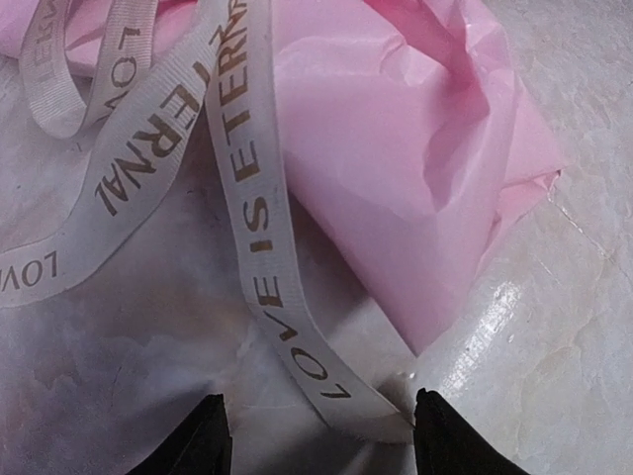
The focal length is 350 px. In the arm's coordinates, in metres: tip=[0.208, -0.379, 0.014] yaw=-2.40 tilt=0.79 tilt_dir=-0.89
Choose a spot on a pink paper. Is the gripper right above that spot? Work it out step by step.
Pink paper: pixel (418, 145)
Going straight down, the gripper lands at: (321, 409)
Offset right in the image ≈ 0.019 m
Offset up in the image ≈ 0.057 m
Image right, in the arm's axes = (cos(yaw), sin(yaw)) = (cos(-2.40), sin(-2.40)) = (-0.737, -0.675)
Image up, in the arm's axes = (-sin(yaw), cos(yaw)) = (0.675, -0.737)
Move = offset right × image right + offset up × image up = 0.019 × (-0.737, -0.675) + 0.057 × (0.675, -0.737) = (0.024, -0.055) m
Target = tip + move = (0.208, -0.379) + (0.024, -0.055) = (0.232, -0.434) m
Distance to move = √(0.024² + (-0.055)²) = 0.060 m
Lined up (within 0.02 m)? 0.060 ≥ 0.02, so no
